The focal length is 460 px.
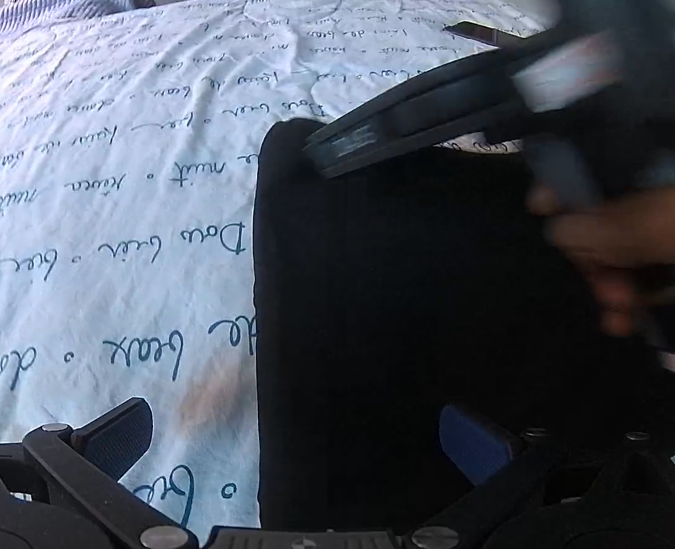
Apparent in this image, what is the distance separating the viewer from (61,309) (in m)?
0.191

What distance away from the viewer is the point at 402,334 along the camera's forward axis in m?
0.169

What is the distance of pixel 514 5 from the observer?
66.1 cm

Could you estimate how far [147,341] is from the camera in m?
0.184

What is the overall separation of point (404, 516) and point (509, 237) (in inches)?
5.33

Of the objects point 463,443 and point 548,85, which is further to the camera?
point 463,443

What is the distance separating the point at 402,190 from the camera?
0.229 metres

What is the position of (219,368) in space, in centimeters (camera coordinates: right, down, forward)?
(-4.7, 3.7, 17.6)

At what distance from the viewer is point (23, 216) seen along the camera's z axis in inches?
9.39

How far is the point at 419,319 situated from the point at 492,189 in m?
0.098

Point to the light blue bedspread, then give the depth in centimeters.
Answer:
(59,189), 25.7 centimeters

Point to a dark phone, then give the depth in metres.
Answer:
(481, 31), 0.522 metres

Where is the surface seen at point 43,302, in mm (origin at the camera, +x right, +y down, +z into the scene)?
(-143, 13, 193)

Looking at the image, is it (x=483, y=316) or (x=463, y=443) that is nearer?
(x=463, y=443)

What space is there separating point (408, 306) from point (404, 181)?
0.082 meters

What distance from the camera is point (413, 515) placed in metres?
0.126

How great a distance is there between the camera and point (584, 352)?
16.5cm

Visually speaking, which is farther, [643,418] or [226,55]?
[226,55]

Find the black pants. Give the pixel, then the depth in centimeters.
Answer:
(401,301), 18.0 centimeters

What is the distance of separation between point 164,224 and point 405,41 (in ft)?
1.184
